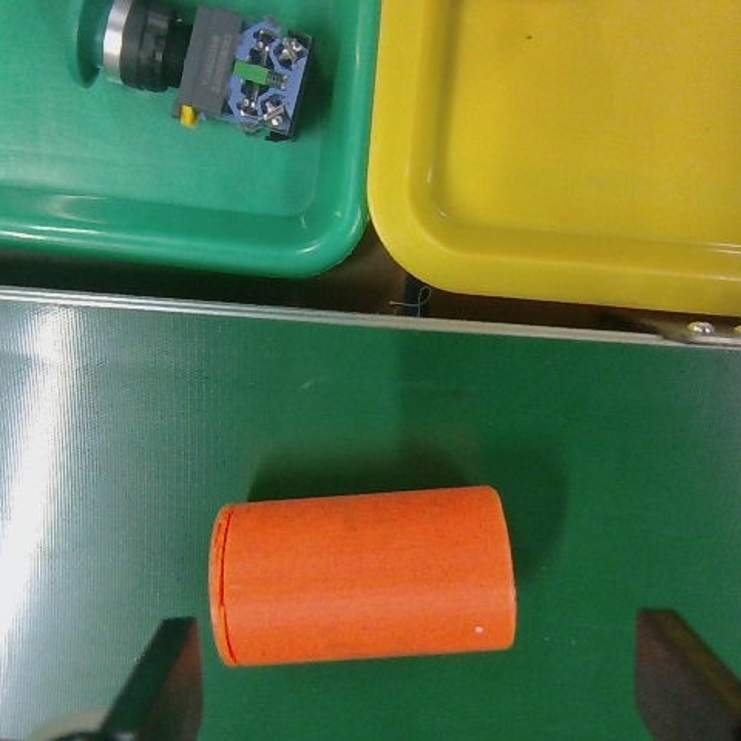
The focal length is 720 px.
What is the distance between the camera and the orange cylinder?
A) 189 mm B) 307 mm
A)

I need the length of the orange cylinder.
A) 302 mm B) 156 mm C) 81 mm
C)

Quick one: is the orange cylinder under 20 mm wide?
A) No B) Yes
A)

